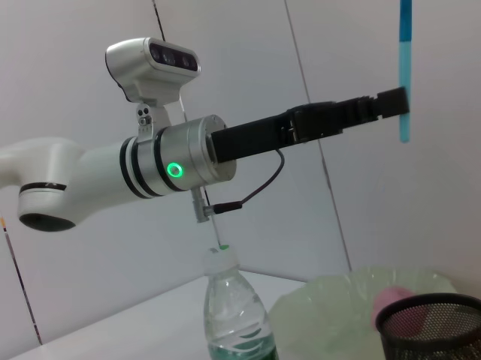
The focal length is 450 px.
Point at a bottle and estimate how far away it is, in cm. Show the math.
Pixel: (234, 316)
Edge pixels: (203, 311), (259, 298)
Size in the image = √((259 - 203)² + (311 - 298)²) = 57 px
Real size ≈ 5.2 cm
Depth = focal length · real size / size in the image = 450 · 5.2 / 57 = 41.1 cm
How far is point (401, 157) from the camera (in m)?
0.576
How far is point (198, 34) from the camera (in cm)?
88.1
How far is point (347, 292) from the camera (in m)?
0.611
